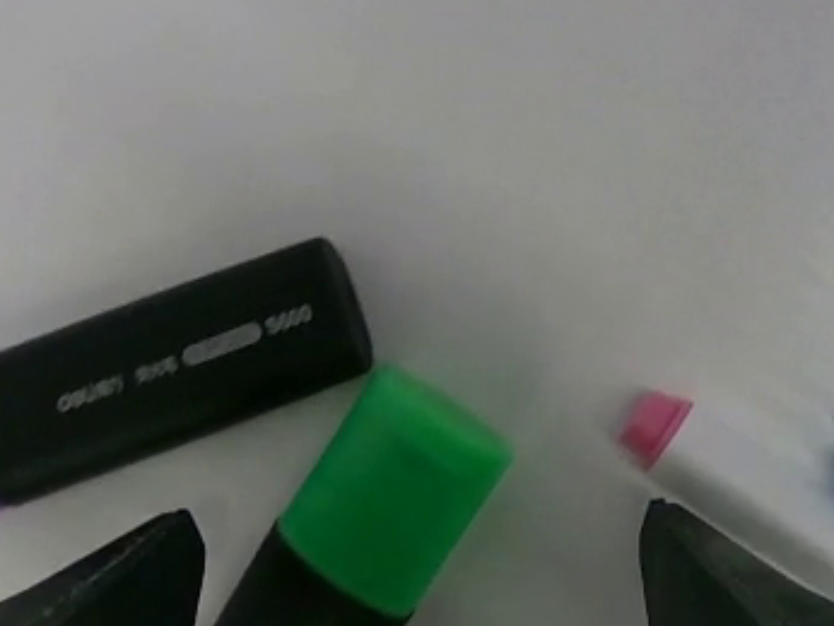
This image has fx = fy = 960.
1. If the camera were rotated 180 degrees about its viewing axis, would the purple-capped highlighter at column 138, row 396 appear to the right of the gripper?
yes
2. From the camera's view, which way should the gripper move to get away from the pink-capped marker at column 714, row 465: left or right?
left
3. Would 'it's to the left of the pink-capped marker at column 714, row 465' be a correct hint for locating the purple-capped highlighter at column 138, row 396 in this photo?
yes
